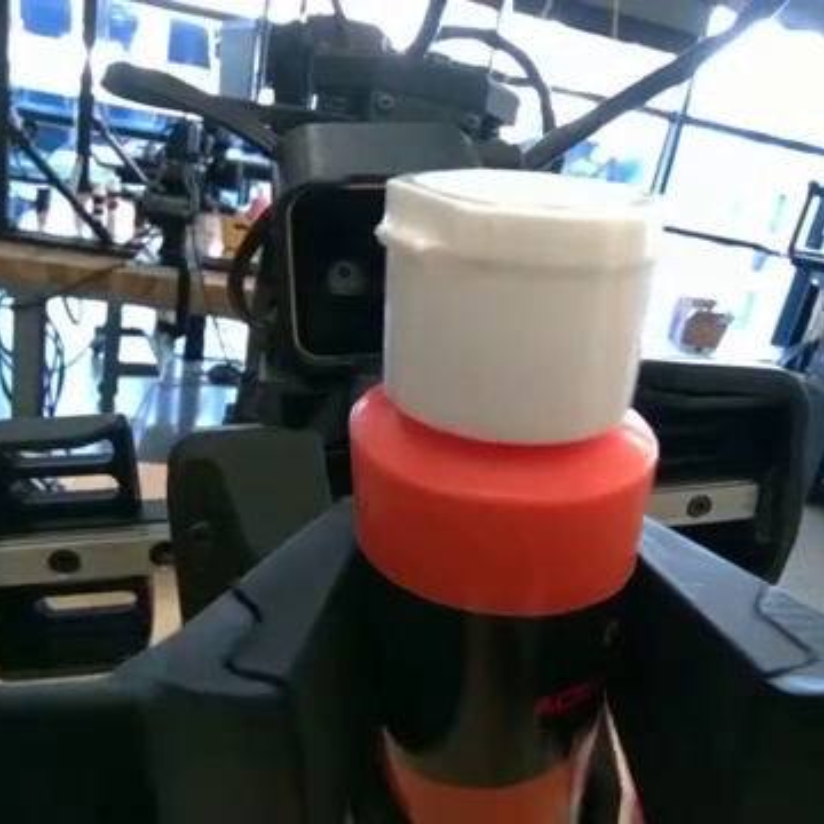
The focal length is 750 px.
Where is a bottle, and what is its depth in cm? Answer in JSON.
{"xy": [506, 550], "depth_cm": 7.1}
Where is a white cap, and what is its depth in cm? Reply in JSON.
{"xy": [518, 298], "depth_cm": 6.4}
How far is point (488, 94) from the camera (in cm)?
21.5
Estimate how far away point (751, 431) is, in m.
0.173
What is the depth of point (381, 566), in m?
0.079
